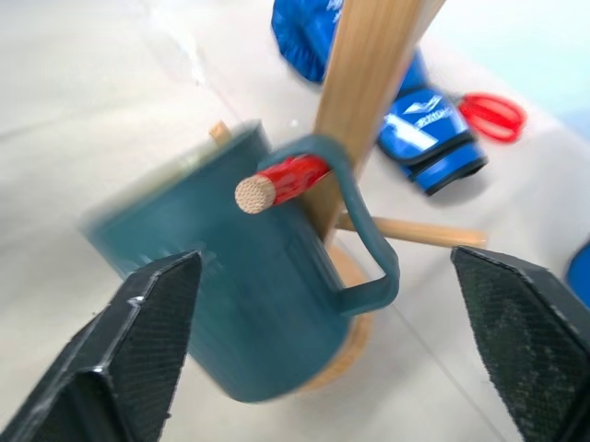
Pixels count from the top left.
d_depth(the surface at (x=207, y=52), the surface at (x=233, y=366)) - 27.8 centimeters.
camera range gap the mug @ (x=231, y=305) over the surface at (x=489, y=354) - 4.5 centimeters.
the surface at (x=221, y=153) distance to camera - 12.0 centimeters.
